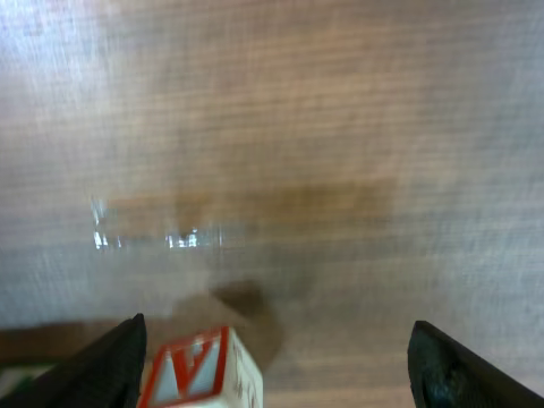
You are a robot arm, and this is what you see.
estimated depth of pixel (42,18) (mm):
89
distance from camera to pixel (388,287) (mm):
124
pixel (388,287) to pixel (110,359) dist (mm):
87
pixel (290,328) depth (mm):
132
